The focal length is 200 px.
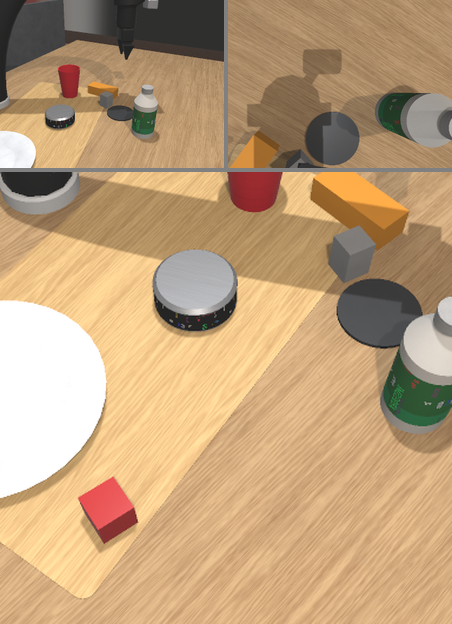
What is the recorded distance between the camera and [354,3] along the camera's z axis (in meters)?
0.331

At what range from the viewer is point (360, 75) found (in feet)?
1.079

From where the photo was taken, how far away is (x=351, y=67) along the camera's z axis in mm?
327

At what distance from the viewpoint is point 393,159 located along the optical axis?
334mm

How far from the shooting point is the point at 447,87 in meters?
0.357

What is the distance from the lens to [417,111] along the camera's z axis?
8.99 inches

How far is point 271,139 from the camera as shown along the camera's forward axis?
0.297m

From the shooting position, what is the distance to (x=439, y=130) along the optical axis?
0.692 feet

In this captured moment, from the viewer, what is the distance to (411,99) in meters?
0.248
